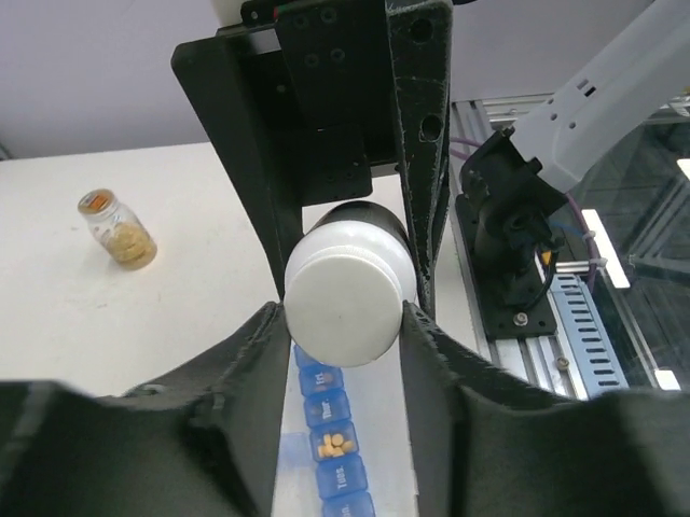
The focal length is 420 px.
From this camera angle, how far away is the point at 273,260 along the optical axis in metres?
0.18

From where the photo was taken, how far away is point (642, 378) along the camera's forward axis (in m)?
0.38

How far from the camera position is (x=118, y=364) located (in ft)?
1.44

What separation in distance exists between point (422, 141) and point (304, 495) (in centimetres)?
31.4

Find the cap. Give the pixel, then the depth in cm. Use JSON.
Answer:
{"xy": [345, 303], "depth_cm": 13.5}

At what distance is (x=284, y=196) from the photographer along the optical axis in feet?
0.61

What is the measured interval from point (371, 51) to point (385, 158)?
0.06 m

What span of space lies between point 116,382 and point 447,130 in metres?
0.42

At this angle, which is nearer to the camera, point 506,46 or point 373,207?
point 373,207

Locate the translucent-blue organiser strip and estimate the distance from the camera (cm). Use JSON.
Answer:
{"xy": [326, 411], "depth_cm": 36.6}

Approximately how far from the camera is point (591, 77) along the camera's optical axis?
1.046 feet

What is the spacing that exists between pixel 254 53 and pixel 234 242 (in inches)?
14.98

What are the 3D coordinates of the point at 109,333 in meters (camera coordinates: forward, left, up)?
(0.462, 0.260, -0.078)

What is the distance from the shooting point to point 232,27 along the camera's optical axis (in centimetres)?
16.0

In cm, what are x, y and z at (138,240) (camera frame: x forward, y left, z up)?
(49.5, 24.3, 2.6)

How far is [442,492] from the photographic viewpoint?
0.274 feet

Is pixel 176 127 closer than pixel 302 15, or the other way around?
pixel 302 15

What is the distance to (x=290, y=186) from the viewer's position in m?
0.20

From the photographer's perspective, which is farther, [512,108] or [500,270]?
[512,108]
